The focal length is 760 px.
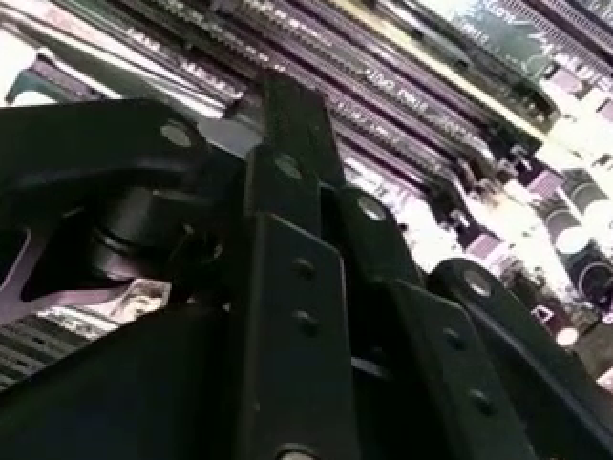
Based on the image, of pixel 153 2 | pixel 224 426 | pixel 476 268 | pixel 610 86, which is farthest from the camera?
pixel 610 86

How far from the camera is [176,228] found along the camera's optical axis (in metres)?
0.11

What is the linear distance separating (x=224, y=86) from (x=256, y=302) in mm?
94

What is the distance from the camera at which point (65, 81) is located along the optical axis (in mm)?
162

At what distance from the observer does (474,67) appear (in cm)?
17.3

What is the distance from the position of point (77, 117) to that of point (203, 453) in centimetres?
5.5

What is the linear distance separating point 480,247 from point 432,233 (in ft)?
0.07

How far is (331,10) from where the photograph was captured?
159 mm

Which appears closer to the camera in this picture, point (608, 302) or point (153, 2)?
point (153, 2)

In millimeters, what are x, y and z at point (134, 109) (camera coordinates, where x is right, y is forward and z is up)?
(-27, 116, 19)

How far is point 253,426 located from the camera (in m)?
0.07

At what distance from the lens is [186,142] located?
0.380 feet

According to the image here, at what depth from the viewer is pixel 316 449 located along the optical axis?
0.07 metres

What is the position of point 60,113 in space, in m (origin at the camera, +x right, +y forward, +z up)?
(-0.035, 0.104, 0.016)

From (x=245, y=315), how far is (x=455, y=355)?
0.092 ft

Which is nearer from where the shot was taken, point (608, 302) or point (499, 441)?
point (499, 441)

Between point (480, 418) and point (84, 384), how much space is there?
43 mm

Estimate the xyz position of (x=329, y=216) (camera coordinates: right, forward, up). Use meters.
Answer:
(0.004, 0.126, 0.002)

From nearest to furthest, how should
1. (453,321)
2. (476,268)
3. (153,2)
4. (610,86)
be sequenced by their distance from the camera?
(453,321) → (476,268) → (153,2) → (610,86)

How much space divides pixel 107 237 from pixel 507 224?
0.333 ft

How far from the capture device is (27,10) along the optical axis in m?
0.15

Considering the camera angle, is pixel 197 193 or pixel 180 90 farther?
pixel 180 90

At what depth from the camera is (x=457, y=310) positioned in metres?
0.11
